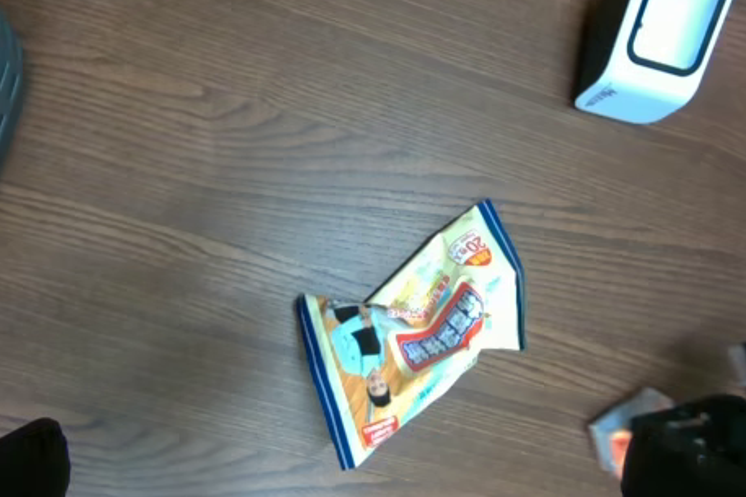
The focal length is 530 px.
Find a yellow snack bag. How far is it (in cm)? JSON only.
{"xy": [394, 344], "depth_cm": 41.6}
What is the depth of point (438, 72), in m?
0.481
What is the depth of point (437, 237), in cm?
46.9
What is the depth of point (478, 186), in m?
0.484
